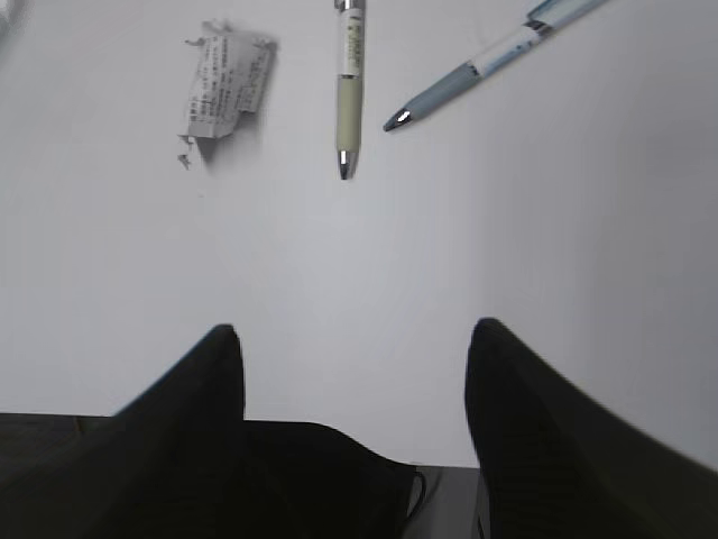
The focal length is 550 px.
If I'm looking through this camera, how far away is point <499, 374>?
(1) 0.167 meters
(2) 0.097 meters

2

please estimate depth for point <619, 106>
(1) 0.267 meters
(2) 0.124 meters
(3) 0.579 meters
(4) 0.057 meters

1

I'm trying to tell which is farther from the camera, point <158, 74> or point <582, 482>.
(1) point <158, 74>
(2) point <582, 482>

1

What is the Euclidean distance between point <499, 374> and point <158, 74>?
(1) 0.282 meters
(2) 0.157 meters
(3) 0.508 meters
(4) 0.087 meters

1

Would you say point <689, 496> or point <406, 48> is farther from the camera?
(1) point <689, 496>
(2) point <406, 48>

2

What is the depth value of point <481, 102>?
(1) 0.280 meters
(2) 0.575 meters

1

